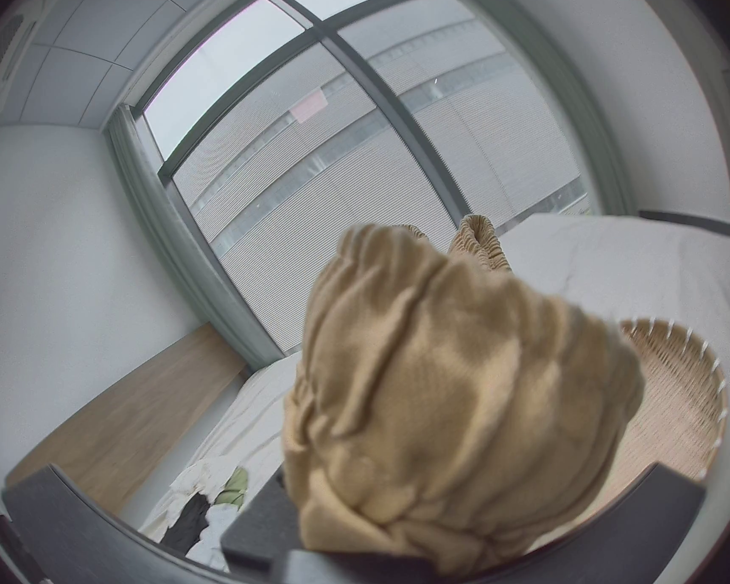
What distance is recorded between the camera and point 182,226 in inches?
40.62

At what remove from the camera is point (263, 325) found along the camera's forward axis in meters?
1.347

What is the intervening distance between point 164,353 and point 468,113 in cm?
199.8

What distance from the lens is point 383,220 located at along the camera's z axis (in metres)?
1.167

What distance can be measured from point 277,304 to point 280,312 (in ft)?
0.191

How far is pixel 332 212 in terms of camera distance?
1.170 meters

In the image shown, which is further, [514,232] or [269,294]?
[269,294]

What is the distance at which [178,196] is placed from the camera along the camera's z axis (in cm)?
109.8

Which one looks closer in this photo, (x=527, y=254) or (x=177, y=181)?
(x=527, y=254)

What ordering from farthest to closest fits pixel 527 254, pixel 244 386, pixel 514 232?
pixel 244 386 → pixel 514 232 → pixel 527 254

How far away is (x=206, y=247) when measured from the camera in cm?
118.0

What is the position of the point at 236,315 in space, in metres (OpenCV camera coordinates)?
(-0.799, 0.143, 1.232)

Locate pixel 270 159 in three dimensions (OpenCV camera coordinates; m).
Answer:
(-0.527, -0.752, 1.063)

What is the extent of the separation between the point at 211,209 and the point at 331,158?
0.830 metres

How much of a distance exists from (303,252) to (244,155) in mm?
686

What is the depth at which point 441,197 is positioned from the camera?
110.0 centimetres

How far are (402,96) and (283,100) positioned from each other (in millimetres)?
643

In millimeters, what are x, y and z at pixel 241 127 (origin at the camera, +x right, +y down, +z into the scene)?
(-700, -958, 976)

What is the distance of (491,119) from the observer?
0.859m

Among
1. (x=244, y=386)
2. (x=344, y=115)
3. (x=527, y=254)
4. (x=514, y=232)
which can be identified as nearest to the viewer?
(x=527, y=254)

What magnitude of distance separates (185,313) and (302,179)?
1.124 meters

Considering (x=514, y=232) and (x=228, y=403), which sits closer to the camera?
(x=514, y=232)

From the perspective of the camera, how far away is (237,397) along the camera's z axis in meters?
1.080
